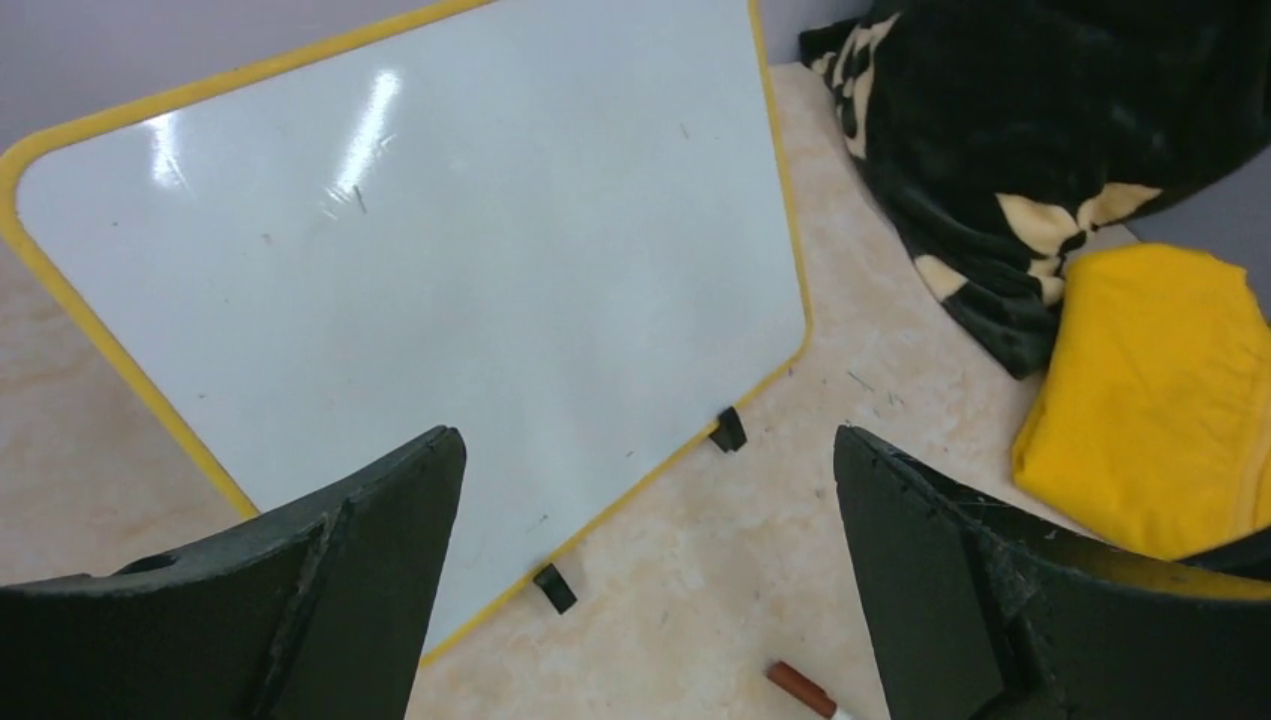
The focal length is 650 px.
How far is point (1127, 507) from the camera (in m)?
0.44
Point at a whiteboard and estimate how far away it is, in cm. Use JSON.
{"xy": [447, 231], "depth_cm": 28.9}
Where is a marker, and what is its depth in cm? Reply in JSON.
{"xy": [805, 690], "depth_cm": 37.1}
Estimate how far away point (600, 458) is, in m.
0.38
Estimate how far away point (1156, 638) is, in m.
0.06
